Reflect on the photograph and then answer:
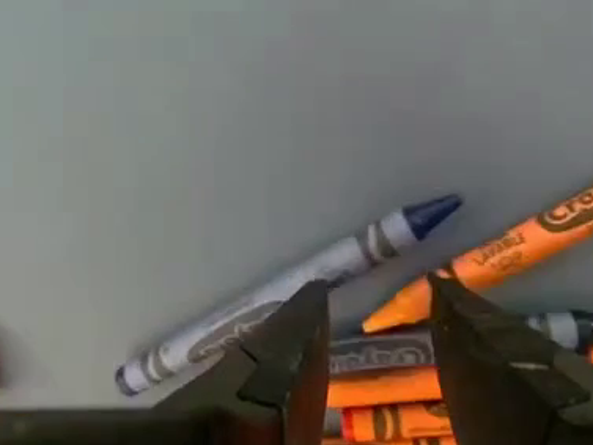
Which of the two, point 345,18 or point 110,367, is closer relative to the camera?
point 345,18

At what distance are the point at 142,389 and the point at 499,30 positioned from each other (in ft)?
0.378

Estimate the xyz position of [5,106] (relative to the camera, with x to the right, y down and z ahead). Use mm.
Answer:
(-64, -26, 117)

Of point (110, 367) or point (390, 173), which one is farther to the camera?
point (110, 367)

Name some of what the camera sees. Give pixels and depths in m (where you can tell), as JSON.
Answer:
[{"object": "long orange crayon", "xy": [589, 198], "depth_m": 0.095}, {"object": "blue-grey crayon", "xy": [285, 296]}]

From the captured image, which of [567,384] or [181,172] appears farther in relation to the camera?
[181,172]

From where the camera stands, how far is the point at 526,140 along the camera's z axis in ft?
0.320

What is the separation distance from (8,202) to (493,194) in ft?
0.357

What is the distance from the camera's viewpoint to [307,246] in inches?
4.42

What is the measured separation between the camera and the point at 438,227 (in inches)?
4.16

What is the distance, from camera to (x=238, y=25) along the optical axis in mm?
103

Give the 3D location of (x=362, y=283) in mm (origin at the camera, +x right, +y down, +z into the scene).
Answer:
(15, 14, 113)

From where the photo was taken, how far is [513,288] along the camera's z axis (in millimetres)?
106

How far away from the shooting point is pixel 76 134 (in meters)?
0.116

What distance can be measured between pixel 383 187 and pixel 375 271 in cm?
1.9

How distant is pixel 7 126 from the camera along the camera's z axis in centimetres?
11.9

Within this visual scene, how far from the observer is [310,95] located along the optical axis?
0.103 m

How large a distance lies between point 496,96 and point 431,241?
0.105 feet
